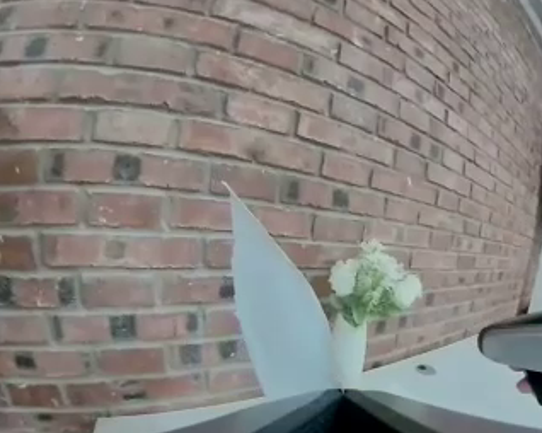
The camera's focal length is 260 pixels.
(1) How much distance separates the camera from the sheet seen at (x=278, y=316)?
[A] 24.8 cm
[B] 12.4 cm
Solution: [B] 12.4 cm
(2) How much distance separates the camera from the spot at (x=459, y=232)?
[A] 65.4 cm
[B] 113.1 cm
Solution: [A] 65.4 cm
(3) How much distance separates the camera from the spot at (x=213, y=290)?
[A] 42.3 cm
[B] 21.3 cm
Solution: [A] 42.3 cm
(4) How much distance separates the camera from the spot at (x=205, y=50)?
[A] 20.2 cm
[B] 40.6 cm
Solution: [B] 40.6 cm
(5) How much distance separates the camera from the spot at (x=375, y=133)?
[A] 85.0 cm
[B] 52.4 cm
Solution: [B] 52.4 cm
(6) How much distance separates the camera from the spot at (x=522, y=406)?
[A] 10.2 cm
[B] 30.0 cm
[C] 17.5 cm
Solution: [B] 30.0 cm
